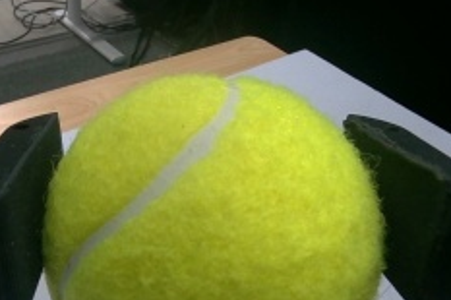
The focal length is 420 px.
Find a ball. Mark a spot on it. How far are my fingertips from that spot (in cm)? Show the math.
Where the fingertips would meet: pixel (192, 161), depth: about 10.8 cm
Ball: pixel (213, 239), depth: about 6.8 cm
Forward = object depth - fingertip depth = 6.8 - 10.8 = -4.0 cm
Right of the fingertips: about 0.2 cm
Down from the fingertips: about 1.4 cm
Straight-line distance = sqrt(forward^2 + right^2 + down^2) = sqrt((-4.0)^2 + 0.2^2 + 1.4^2) = 4.2 cm
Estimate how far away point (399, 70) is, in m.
1.135
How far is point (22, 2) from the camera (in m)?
2.194
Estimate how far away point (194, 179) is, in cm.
7.1
